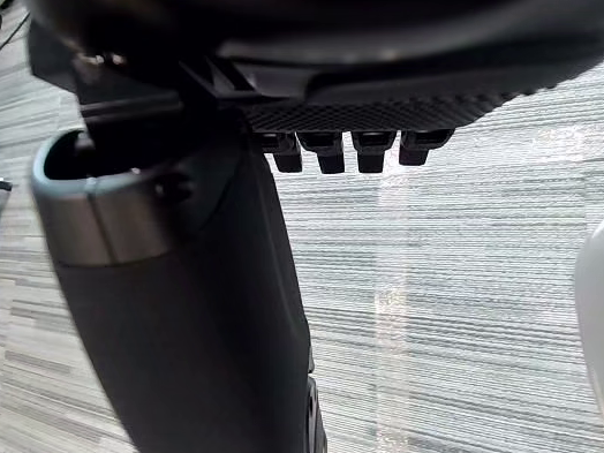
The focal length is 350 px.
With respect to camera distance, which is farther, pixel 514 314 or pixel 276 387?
pixel 514 314

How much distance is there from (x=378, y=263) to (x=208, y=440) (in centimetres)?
55.3

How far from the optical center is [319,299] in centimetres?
64.4

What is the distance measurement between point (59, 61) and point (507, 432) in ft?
2.07

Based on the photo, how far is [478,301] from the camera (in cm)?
52.3

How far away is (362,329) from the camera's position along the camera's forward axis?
60.0cm

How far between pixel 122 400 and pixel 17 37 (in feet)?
5.85

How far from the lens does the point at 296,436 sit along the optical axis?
86mm

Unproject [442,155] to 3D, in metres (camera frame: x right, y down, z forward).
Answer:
(0.241, -0.123, 0.576)

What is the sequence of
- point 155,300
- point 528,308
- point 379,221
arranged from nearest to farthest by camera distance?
1. point 155,300
2. point 528,308
3. point 379,221

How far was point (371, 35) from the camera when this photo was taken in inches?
1.95

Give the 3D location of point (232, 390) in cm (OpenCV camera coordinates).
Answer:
(-1.3, 3.1, 6.8)

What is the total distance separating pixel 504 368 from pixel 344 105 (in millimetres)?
573

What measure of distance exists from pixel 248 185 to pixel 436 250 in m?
0.55

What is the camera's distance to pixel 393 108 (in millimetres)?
65

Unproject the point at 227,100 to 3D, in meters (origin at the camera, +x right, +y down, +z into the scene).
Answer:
(-0.012, -0.021, 0.058)

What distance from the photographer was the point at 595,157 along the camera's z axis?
18.52 inches

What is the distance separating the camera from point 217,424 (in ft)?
0.23

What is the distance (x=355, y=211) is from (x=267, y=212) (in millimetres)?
570

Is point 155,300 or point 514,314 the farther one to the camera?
point 514,314

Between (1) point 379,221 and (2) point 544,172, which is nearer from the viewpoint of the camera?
(2) point 544,172

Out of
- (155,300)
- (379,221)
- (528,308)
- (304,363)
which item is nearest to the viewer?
(155,300)

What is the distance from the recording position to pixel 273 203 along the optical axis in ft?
0.28
